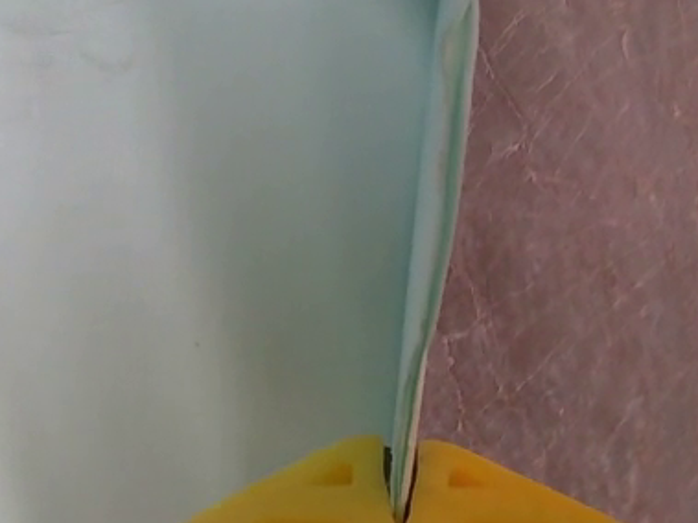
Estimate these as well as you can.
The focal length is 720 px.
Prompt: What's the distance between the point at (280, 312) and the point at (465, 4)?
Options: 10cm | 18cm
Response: 10cm

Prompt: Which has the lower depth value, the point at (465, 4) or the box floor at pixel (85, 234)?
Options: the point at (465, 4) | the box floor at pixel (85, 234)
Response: the box floor at pixel (85, 234)

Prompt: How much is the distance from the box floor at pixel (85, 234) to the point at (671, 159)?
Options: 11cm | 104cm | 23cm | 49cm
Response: 23cm

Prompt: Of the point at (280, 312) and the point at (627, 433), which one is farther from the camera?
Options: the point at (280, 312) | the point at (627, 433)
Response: the point at (627, 433)

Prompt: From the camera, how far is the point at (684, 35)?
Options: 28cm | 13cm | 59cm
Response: 28cm

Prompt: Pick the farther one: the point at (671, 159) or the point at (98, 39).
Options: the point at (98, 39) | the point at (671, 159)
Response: the point at (671, 159)

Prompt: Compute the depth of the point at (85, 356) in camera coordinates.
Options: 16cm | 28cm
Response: 16cm

